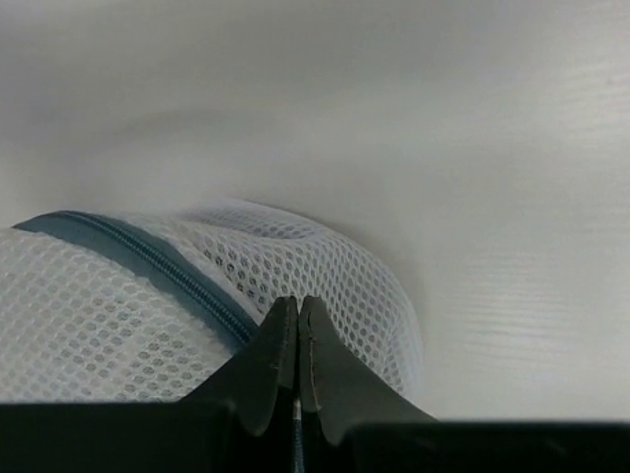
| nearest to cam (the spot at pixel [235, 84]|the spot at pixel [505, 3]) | the spot at pixel [505, 3] |
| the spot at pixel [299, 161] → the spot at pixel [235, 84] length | 4cm |
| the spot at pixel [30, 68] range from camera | 27cm |
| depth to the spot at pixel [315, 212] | 25cm |
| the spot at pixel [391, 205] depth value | 24cm |
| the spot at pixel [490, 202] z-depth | 22cm |
